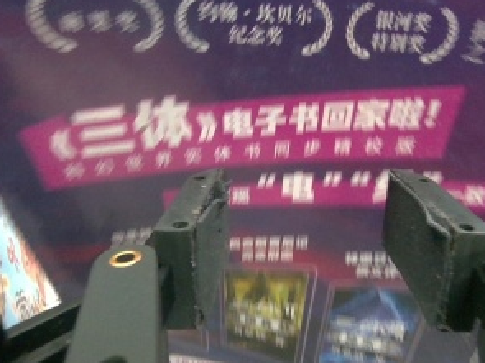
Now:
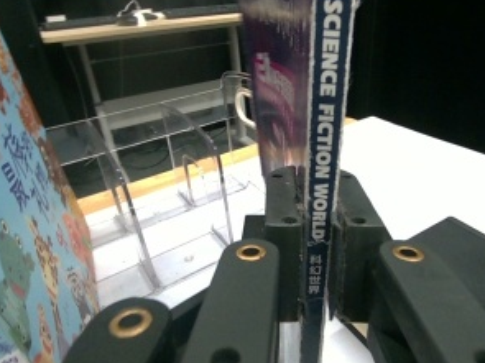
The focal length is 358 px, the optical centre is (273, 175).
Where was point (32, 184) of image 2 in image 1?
out of view
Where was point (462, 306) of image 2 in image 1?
on the gripper
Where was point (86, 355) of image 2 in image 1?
on the gripper
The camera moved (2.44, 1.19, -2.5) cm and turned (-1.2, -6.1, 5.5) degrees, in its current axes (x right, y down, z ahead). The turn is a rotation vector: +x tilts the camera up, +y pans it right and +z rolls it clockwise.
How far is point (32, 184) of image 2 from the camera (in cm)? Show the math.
Match in image 1: out of view, so can't triangulate
Estimated depth: about 25.2 cm
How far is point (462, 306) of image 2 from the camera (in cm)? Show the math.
Match in image 1: it moves with the camera, so can't triangulate
Estimated depth: about 5.8 cm
